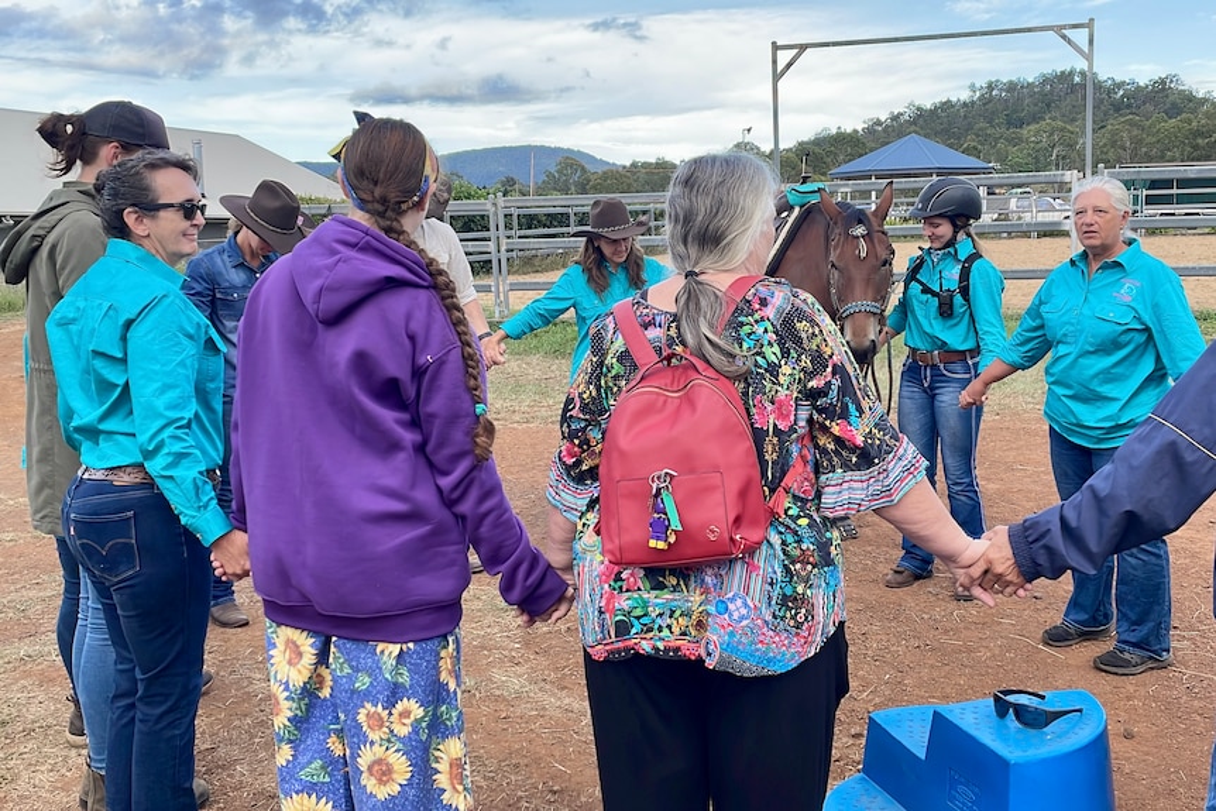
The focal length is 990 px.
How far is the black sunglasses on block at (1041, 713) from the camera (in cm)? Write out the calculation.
Edge pixels: (1002, 689), (1079, 714)
True size ≈ 20.4 cm
Size in the image = √((1079 - 1002)² + (714 - 689)²) = 81 px
Distance from the camera = focal length · true size / size in the image = 990 · 20.4 / 81 = 249.3 cm
